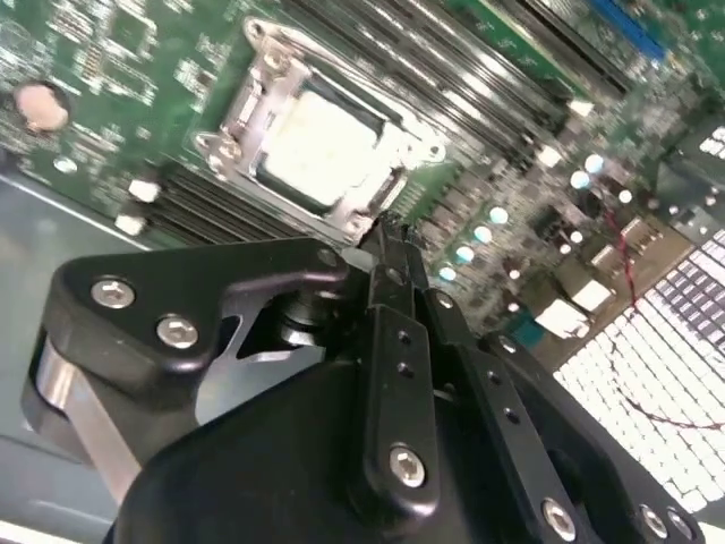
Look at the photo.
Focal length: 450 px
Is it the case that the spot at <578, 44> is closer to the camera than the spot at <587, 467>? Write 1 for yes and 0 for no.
0
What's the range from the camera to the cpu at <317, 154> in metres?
0.206 m
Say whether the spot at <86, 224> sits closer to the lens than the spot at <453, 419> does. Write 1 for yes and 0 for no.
0
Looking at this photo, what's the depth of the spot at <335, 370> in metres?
0.084 m
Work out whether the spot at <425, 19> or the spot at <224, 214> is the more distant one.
The spot at <224, 214>
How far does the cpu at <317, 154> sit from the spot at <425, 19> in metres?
0.072 m
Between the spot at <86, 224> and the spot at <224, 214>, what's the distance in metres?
0.068 m
